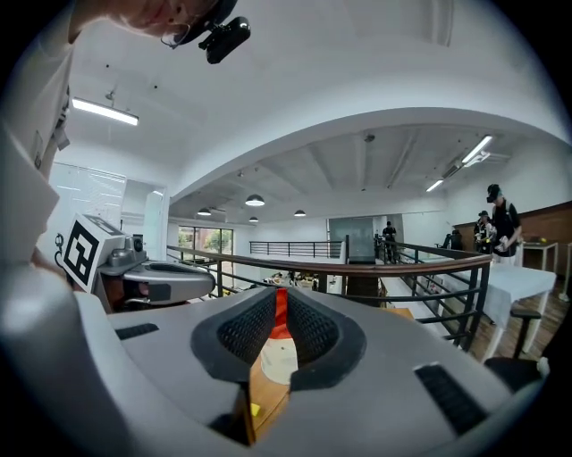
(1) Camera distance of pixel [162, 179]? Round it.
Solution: about 2.50 metres
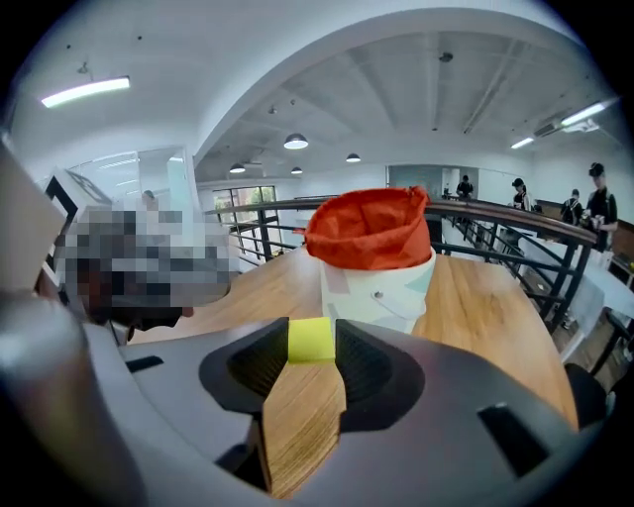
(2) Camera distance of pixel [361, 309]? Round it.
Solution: about 0.17 metres
